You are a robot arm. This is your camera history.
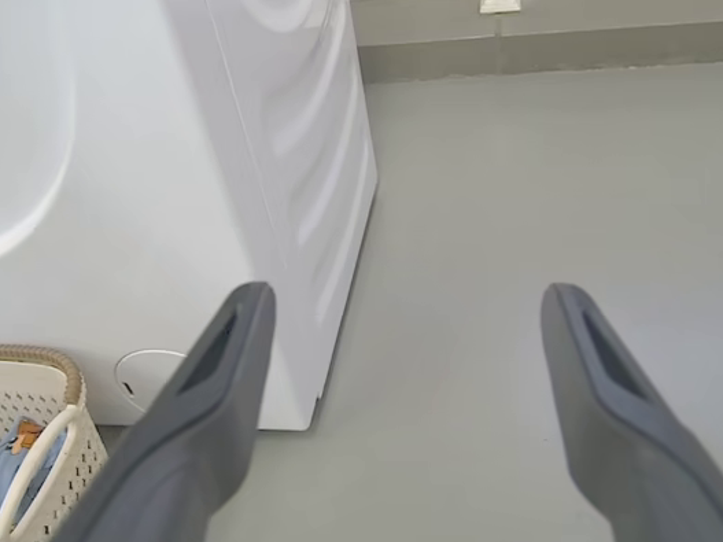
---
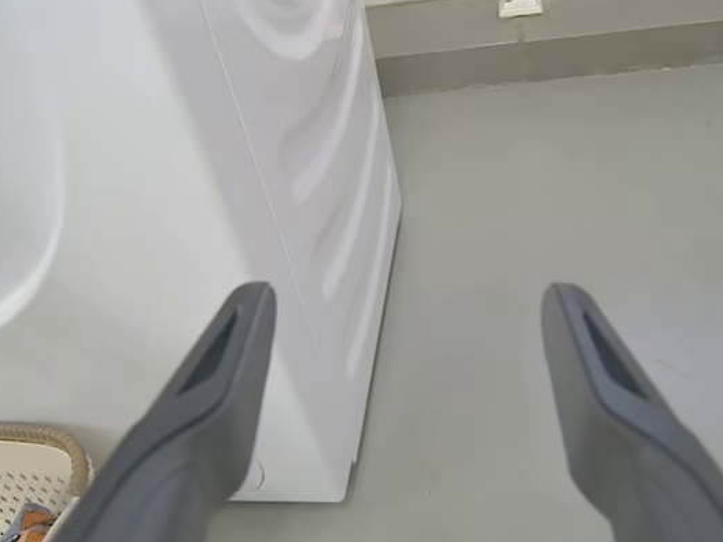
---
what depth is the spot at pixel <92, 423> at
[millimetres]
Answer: 519mm
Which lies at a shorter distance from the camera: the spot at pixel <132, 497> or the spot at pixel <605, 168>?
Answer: The spot at pixel <132, 497>
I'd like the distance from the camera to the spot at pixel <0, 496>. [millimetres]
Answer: 575mm
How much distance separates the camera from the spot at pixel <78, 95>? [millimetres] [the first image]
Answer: 410mm
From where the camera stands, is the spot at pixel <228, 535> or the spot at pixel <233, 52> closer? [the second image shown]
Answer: The spot at pixel <233, 52>
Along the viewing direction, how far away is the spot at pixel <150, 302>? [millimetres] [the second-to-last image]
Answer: 525mm
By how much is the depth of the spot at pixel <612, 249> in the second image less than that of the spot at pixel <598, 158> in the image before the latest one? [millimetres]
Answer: 161mm
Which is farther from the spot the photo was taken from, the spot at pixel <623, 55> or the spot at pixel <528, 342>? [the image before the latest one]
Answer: The spot at pixel <623, 55>
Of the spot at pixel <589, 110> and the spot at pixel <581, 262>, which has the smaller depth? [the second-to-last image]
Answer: The spot at pixel <581, 262>
